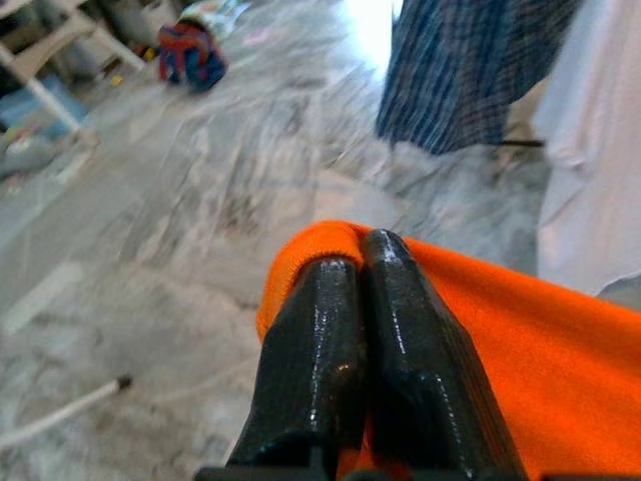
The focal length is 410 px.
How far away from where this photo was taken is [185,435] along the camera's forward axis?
0.839 meters

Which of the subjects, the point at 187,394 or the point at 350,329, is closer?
the point at 350,329

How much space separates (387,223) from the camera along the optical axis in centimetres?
106.3

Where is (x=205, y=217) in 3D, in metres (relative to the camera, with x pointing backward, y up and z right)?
(-1.229, 0.056, -0.347)

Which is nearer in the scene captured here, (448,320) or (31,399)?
(448,320)

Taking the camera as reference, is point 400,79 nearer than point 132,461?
Yes

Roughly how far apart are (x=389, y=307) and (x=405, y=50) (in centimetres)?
53.2

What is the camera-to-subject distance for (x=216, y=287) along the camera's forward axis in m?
1.051

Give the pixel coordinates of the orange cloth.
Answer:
(521, 341)

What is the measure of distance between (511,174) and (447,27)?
685 mm

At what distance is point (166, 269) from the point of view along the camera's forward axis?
1.130 m

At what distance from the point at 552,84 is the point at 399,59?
0.616ft

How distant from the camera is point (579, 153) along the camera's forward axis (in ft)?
1.624

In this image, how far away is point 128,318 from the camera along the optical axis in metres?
1.049

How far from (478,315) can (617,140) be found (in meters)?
0.534

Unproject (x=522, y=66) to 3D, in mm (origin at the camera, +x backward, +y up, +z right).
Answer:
(-603, 254, 303)

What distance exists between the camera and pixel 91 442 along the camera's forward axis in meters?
0.870

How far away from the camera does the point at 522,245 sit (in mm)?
933
